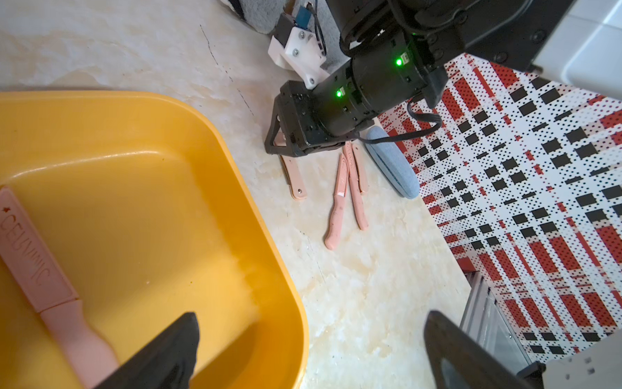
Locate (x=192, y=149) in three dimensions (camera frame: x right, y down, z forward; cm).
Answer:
(-11.6, -4.2, 22.9)

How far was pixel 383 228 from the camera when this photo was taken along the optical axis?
41.1 cm

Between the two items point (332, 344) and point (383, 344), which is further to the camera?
point (383, 344)

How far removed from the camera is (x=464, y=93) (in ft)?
1.65

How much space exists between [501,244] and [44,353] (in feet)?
2.34

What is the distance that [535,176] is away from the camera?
0.47 meters

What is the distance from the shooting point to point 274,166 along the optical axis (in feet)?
1.03

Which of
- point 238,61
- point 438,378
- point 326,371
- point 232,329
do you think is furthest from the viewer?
point 238,61

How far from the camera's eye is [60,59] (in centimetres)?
20.9

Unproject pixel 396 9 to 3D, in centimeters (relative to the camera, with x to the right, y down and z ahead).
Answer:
(6.3, -12.7, 17.0)

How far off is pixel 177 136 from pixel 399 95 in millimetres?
206

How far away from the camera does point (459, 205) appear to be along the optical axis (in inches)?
22.47

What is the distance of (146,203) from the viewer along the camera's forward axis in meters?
0.21

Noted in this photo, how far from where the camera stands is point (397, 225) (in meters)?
0.44

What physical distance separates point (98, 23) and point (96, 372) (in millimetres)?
303

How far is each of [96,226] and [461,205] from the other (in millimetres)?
654

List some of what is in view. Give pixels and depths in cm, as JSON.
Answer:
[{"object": "yellow storage box", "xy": [117, 103], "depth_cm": 17.5}]
